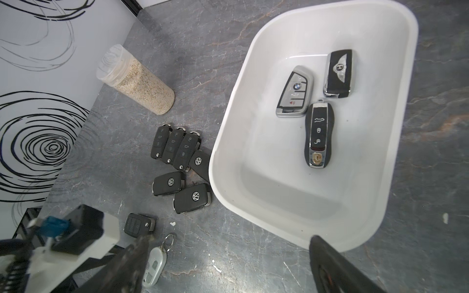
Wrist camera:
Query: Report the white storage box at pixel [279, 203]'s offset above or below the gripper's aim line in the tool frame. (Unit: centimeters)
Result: It's 6.8cm down in the gripper's frame.
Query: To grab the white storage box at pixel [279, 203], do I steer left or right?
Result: Right for the white storage box.
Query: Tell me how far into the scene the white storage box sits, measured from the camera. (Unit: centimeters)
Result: Roughly 21.1cm from the viewpoint.
